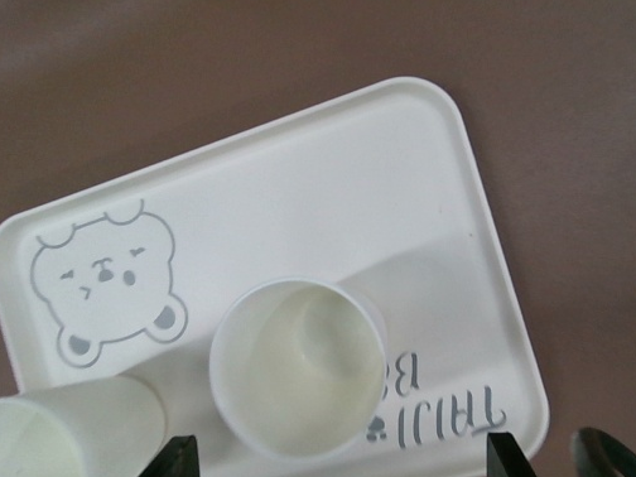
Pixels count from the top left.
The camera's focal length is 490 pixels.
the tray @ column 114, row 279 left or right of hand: left
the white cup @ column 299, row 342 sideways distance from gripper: left: 32 mm
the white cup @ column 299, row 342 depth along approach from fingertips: 124 mm
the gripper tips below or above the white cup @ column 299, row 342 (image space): below
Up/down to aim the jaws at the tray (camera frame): up
